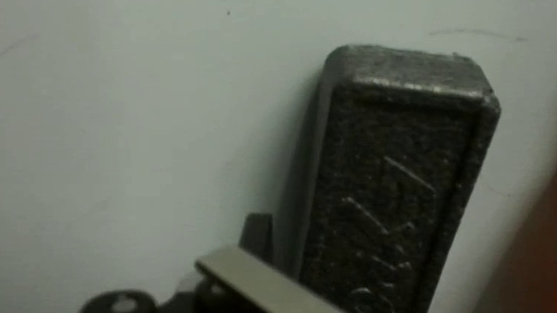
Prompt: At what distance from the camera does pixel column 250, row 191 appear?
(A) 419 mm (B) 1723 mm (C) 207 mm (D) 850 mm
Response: (C)

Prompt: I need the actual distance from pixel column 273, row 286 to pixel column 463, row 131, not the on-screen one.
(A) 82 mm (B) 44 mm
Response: (A)

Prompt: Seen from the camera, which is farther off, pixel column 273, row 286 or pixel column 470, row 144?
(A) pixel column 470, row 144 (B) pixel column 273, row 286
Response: (A)

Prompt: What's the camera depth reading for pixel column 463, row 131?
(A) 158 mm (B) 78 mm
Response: (A)

